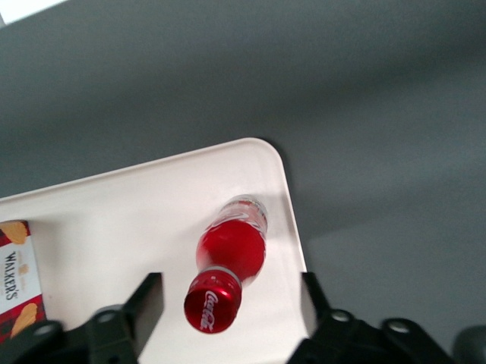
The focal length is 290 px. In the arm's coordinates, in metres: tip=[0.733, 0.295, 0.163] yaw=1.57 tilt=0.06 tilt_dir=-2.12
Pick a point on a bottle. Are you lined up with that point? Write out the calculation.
Bottle: pixel (232, 254)
Going straight down, the gripper lands at: (228, 282)
Gap right in the picture: about -0.001 m
Gap up in the picture: about 0.004 m
Picture right, in the arm's axes = (cos(yaw), sin(yaw)) = (cos(1.57), sin(1.57)) = (0.001, 1.000)
Picture up, in the arm's axes = (-sin(yaw), cos(yaw)) = (-1.000, 0.001)
Move = gap right * picture right + gap up * picture up = -0.001 * (0.001, 1.000) + 0.004 * (-1.000, 0.001) = (-0.004, -0.001) m
New position = tip + move = (0.733, 0.295) + (-0.004, -0.001) = (0.729, 0.294) m
Length of the move = sqrt((-0.004)^2 + (-0.001)^2) = 0.004 m
Lined up (within 0.02 m)? 0.004 < 0.02, so yes
